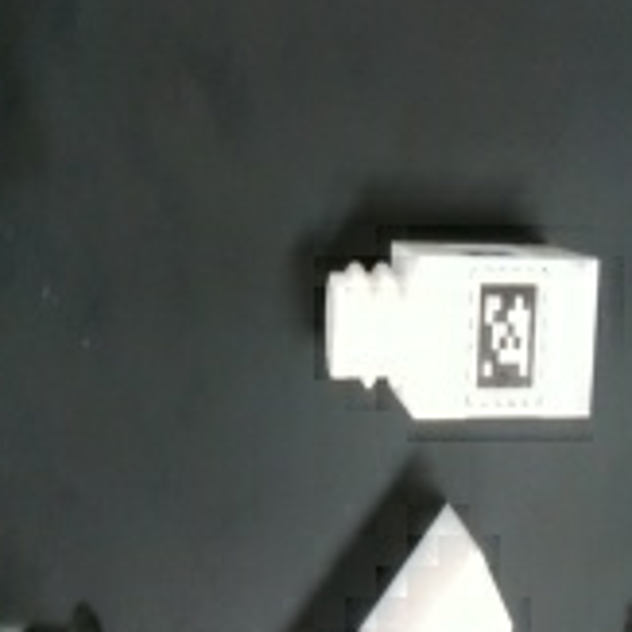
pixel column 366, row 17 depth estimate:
0.215 metres
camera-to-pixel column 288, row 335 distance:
0.220 metres
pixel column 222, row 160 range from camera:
0.211 metres
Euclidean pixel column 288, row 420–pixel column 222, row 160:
0.057 metres
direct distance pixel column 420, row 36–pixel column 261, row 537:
0.117 metres
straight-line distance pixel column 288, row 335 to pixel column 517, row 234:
0.089 metres
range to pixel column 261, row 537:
0.224 metres
